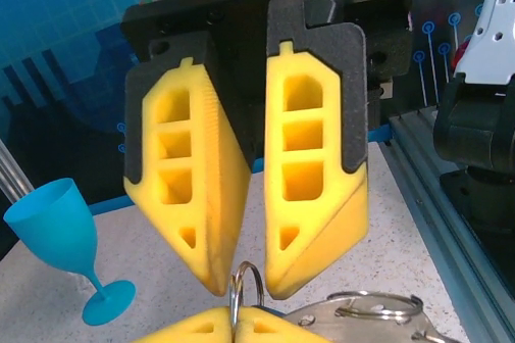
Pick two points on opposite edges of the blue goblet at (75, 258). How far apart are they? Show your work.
Real size ≈ 18.3 cm
Edges: (33, 191), (113, 319)
Size in pixels = √((113 − 33)² + (319 − 191)²) = 151 px
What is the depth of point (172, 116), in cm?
11.9
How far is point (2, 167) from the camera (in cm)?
77.9
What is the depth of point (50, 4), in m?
0.634
